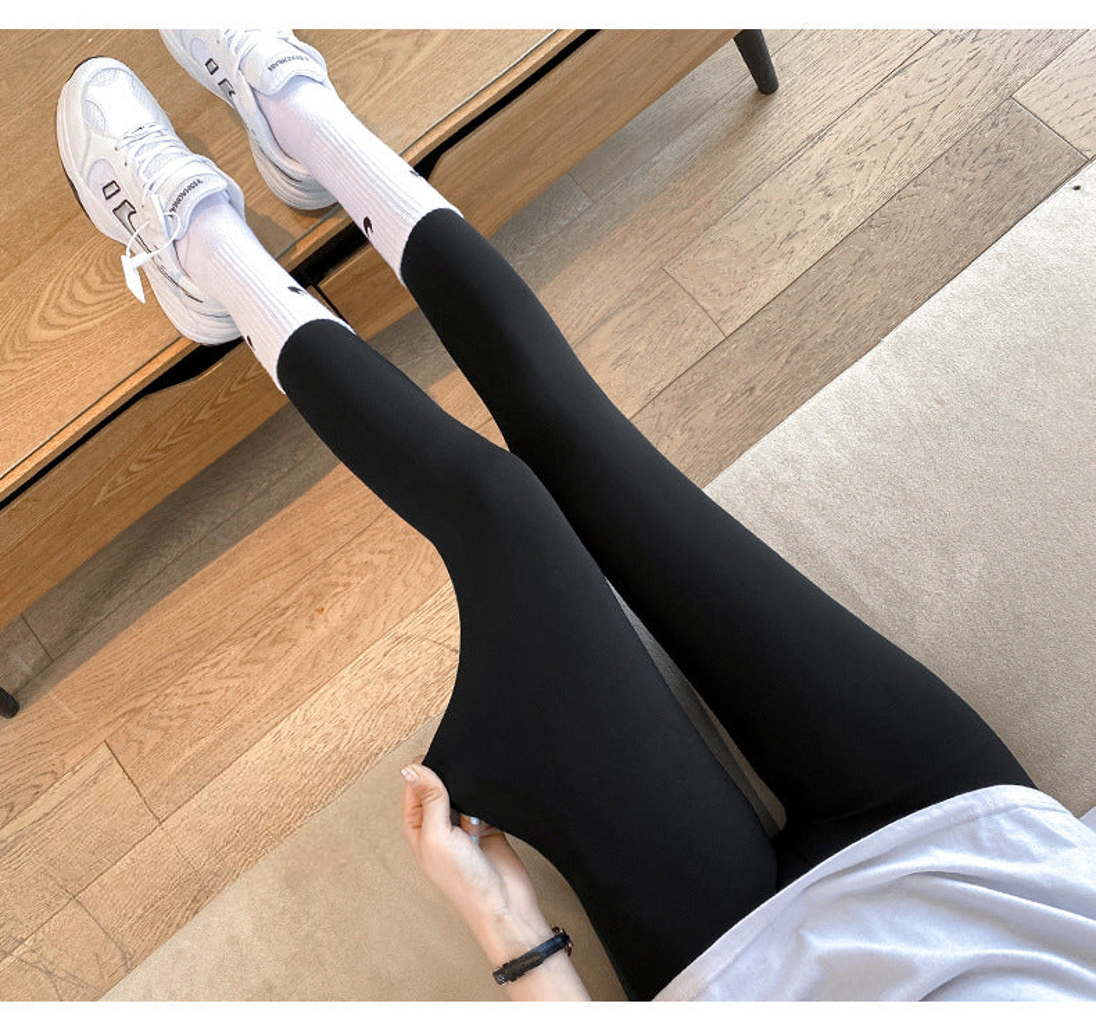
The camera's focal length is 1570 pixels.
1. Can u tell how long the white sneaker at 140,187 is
0.9 feet or so.
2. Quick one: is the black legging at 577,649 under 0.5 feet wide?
no
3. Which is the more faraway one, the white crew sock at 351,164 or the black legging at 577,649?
The white crew sock is deeper.
